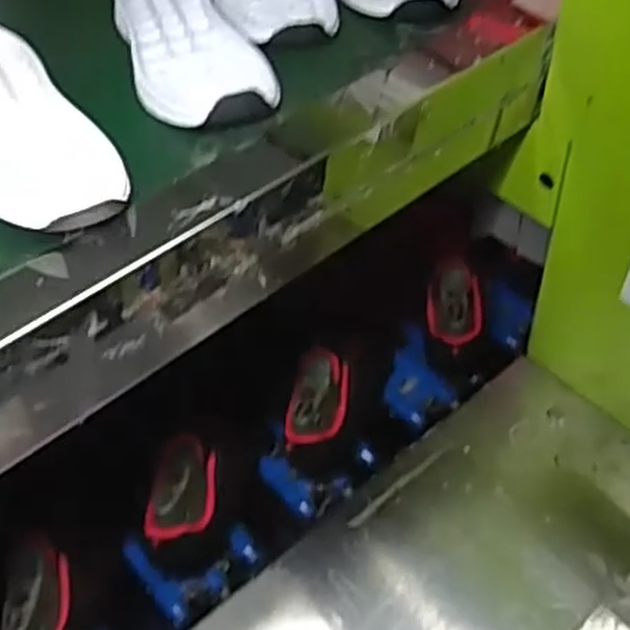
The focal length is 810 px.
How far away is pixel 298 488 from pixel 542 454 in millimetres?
218

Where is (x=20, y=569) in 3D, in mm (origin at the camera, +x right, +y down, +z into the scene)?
(-224, 193, 617)

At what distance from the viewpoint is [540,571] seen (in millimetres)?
642

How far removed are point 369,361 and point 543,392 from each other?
6.49 inches

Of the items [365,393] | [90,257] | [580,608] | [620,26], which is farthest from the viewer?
[365,393]

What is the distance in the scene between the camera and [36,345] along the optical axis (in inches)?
15.70

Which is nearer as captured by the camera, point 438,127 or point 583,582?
point 438,127

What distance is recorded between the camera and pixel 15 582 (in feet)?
2.004

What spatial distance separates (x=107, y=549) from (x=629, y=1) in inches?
22.11

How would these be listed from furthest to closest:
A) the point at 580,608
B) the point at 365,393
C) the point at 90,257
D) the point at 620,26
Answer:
the point at 365,393
the point at 580,608
the point at 620,26
the point at 90,257

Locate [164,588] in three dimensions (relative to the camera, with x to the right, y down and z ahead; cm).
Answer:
(-12.6, 22.9, 68.1)

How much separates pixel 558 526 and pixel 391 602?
0.495 feet

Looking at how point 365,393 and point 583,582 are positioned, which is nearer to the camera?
point 583,582

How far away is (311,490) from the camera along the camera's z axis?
738mm

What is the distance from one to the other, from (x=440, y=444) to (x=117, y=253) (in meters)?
0.384

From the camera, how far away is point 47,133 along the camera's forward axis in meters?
0.472

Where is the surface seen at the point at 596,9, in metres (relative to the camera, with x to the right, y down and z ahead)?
(0.181, -0.196, 0.518)

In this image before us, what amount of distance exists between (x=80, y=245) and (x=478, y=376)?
48.0cm

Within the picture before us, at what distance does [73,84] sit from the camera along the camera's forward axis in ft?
2.884

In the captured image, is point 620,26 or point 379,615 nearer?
point 620,26

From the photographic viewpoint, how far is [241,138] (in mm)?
491

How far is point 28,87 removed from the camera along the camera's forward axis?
0.511 metres

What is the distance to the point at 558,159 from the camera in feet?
2.002
